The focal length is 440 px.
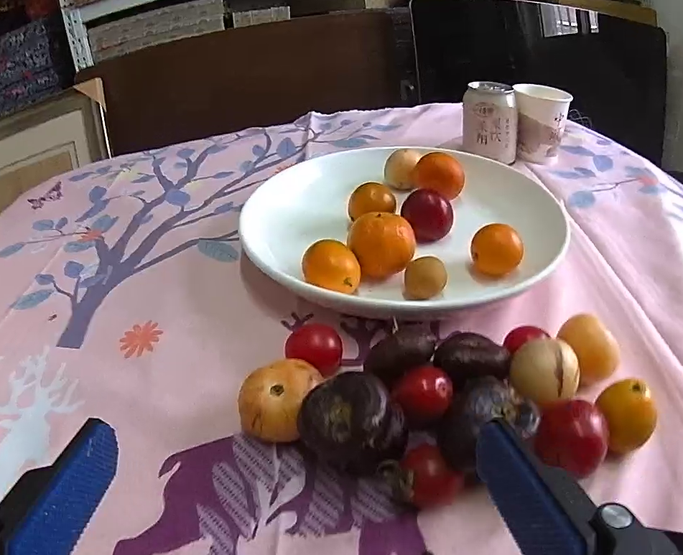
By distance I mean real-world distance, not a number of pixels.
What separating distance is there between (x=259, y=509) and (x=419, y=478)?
75 millimetres

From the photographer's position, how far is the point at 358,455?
0.562 feet

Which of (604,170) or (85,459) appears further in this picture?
(604,170)

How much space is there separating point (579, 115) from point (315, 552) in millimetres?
1420

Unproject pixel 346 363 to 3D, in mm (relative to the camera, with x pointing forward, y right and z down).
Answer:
(252, 3, 49)

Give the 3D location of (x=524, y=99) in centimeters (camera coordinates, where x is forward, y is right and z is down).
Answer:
(44.3, 21.1, -20.2)

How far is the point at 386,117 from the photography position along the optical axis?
628mm

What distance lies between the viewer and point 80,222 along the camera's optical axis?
1.452 feet

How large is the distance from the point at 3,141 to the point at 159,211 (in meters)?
0.999

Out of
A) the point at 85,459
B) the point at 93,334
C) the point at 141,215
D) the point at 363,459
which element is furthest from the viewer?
the point at 141,215

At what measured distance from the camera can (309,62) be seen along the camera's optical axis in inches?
43.47

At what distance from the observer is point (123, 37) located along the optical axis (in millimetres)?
1006

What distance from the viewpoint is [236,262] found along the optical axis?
346 millimetres

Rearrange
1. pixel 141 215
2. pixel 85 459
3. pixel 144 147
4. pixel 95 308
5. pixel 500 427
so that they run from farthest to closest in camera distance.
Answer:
pixel 144 147
pixel 141 215
pixel 95 308
pixel 500 427
pixel 85 459

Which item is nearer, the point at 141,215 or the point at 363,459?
the point at 363,459

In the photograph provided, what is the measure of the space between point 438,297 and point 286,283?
0.325 ft

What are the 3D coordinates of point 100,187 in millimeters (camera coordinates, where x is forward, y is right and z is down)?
(510, -312, -122)

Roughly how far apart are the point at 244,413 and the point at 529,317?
0.190m

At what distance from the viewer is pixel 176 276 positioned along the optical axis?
1.099 ft

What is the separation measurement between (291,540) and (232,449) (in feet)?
0.195

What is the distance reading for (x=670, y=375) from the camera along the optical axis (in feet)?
0.705

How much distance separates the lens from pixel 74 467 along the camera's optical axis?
7.8cm

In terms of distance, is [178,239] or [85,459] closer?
[85,459]
